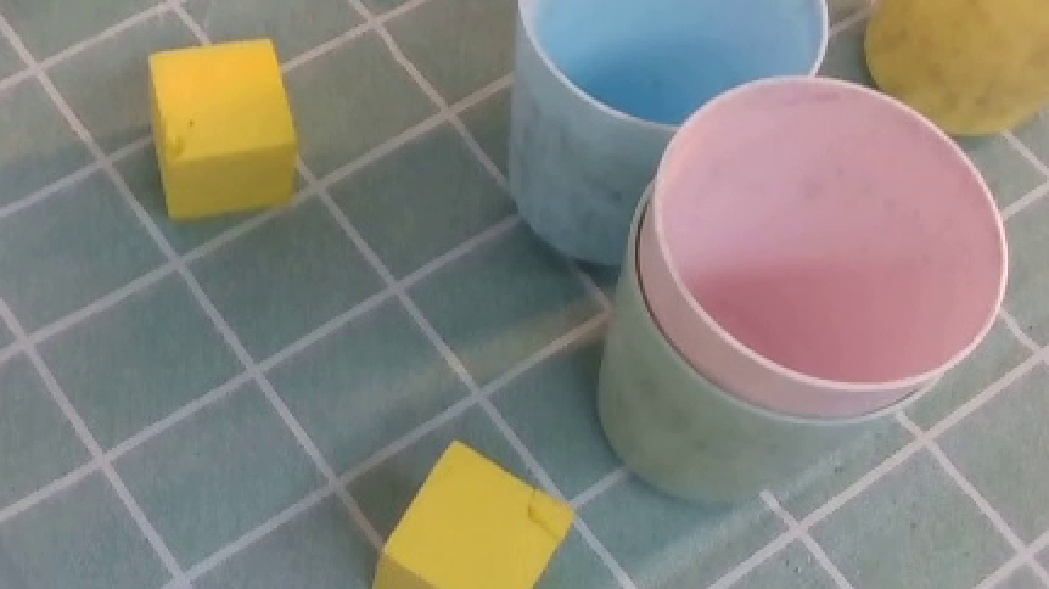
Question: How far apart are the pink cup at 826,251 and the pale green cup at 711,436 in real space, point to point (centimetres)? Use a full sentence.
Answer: The distance separating the pink cup at 826,251 and the pale green cup at 711,436 is roughly 6.2 centimeters.

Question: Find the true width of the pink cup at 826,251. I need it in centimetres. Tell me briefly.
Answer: The pink cup at 826,251 measures 7.6 centimeters across.

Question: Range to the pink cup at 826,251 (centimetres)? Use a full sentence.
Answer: The camera is separated from the pink cup at 826,251 by 36.9 centimeters.

